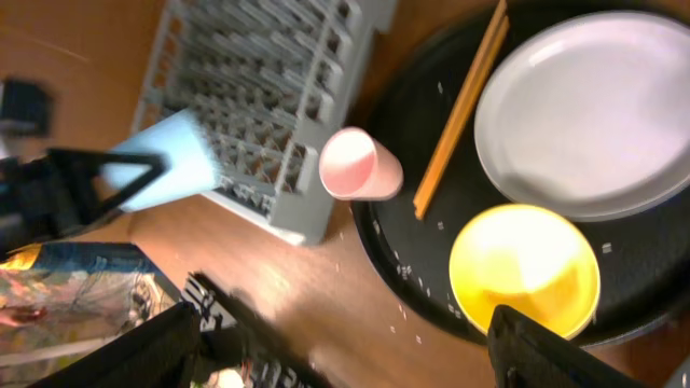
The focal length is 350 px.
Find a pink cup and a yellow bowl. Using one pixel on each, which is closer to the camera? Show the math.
Pink cup: at (360, 168), depth: about 42.8 cm
Yellow bowl: at (523, 259), depth: about 34.5 cm
Compare the depths: 34.5 < 42.8
Closer: yellow bowl
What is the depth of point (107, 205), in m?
0.278
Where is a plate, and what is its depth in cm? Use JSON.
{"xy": [583, 119], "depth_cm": 33.4}
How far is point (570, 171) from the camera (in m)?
0.334
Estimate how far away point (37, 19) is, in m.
0.666
